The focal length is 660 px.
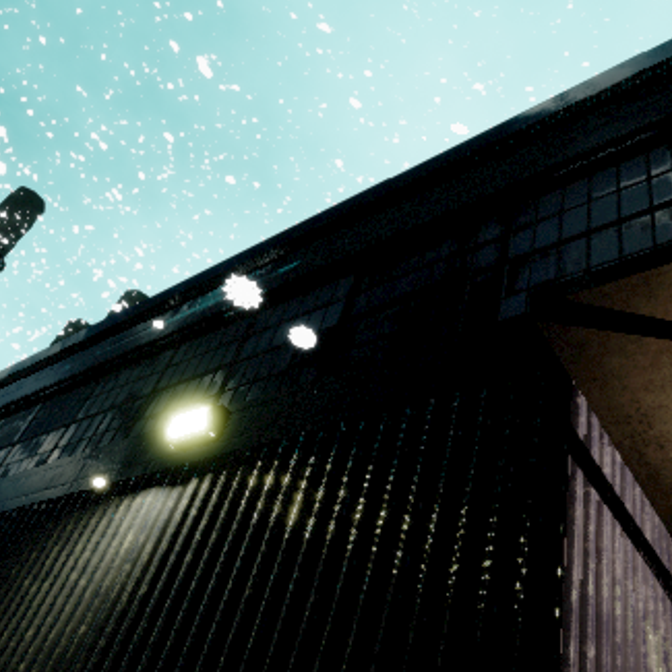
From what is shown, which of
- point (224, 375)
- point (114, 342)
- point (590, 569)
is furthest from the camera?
point (114, 342)

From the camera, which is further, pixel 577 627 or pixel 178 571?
pixel 178 571

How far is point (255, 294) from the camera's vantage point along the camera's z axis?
2.73 meters

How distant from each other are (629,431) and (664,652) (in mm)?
1162

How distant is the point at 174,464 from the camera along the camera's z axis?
16.7 feet

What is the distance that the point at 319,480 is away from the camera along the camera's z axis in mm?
3833

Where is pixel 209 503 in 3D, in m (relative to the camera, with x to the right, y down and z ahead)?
(-0.83, 1.12, 4.39)

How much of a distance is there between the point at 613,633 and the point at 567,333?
1.33 m

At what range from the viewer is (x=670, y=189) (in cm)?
395

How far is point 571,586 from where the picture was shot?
2.49 metres

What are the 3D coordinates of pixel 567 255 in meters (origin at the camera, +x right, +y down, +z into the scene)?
(1.46, -0.50, 4.12)

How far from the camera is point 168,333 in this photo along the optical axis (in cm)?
722

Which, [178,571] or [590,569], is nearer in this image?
[590,569]

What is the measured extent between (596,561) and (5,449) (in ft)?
25.2

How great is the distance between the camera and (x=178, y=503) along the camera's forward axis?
4636mm

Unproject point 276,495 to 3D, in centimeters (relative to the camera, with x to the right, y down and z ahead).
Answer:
(-36, 97, 400)

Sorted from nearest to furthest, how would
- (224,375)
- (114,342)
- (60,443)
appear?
(224,375) → (60,443) → (114,342)

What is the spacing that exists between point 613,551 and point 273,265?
14.8 ft

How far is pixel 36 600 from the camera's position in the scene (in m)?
4.93

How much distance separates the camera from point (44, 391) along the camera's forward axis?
874 cm

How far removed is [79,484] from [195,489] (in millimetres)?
1804

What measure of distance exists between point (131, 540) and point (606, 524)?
10.7 feet
